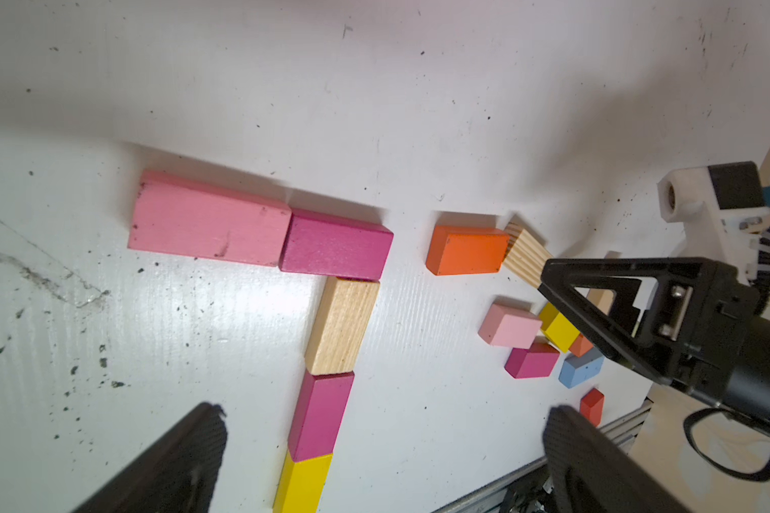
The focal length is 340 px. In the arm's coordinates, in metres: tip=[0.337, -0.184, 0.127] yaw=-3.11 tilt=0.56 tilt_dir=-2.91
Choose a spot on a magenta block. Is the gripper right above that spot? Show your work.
Magenta block: at (333, 246)
Where the gripper would land: (287, 274)
Offset right in the image ≈ 0.024 m
Offset up in the image ≈ 0.009 m
Image right, in the arm's axes = (cos(yaw), sin(yaw)) = (cos(-3.11), sin(-3.11)) = (-1.000, -0.032)
Image up, in the arm's axes = (-sin(yaw), cos(yaw)) = (0.032, -1.000)
Move = offset right · image right + offset up · image up = 0.024 · (-1.000, -0.032) + 0.009 · (0.032, -1.000) = (-0.024, -0.010) m
Target = tip + move = (0.337, -0.184) + (-0.024, -0.010) = (0.313, -0.194) m
Length of the move = √((-0.024)² + (-0.010)²) = 0.026 m
Lined up (within 0.02 m)? 0.026 ≥ 0.02, so no
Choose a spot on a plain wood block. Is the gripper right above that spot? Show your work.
Plain wood block: at (349, 296)
Where the gripper would land: (287, 274)
Offset right in the image ≈ 0.033 m
Offset up in the image ≈ -0.023 m
Image right, in the arm's axes = (cos(yaw), sin(yaw)) = (cos(-3.11), sin(-3.11)) = (-1.000, -0.032)
Image up, in the arm's axes = (-sin(yaw), cos(yaw)) = (0.032, -1.000)
Move = offset right · image right + offset up · image up = 0.033 · (-1.000, -0.032) + (-0.023) · (0.032, -1.000) = (-0.034, 0.022) m
Target = tip + move = (0.337, -0.184) + (-0.034, 0.022) = (0.303, -0.162) m
Length of the move = √((-0.034)² + 0.022²) = 0.040 m
Lined up (within 0.02 m)? 0.040 ≥ 0.02, so no
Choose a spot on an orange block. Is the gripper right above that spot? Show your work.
Orange block: at (464, 250)
Where the gripper would land: (287, 274)
Offset right in the image ≈ 0.117 m
Offset up in the image ≈ -0.014 m (measured parallel to the ground, though from here the point appears above the landing spot)
Image right, in the arm's axes = (cos(yaw), sin(yaw)) = (cos(-3.11), sin(-3.11)) = (-1.000, -0.032)
Image up, in the arm's axes = (-sin(yaw), cos(yaw)) = (0.032, -1.000)
Move = offset right · image right + offset up · image up = 0.117 · (-1.000, -0.032) + (-0.014) · (0.032, -1.000) = (-0.117, 0.010) m
Target = tip + move = (0.337, -0.184) + (-0.117, 0.010) = (0.220, -0.174) m
Length of the move = √((-0.117)² + 0.010²) = 0.117 m
Lined up (within 0.02 m)? 0.117 ≥ 0.02, so no
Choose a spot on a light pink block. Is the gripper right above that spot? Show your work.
Light pink block: at (508, 328)
Where the gripper would land: (287, 274)
Offset right in the image ≈ 0.176 m
Offset up in the image ≈ -0.095 m
Image right, in the arm's axes = (cos(yaw), sin(yaw)) = (cos(-3.11), sin(-3.11)) = (-1.000, -0.032)
Image up, in the arm's axes = (-sin(yaw), cos(yaw)) = (0.032, -1.000)
Move = offset right · image right + offset up · image up = 0.176 · (-1.000, -0.032) + (-0.095) · (0.032, -1.000) = (-0.179, 0.089) m
Target = tip + move = (0.337, -0.184) + (-0.179, 0.089) = (0.158, -0.095) m
Length of the move = √((-0.179)² + 0.089²) = 0.200 m
Lined up (within 0.02 m)? 0.200 ≥ 0.02, so no
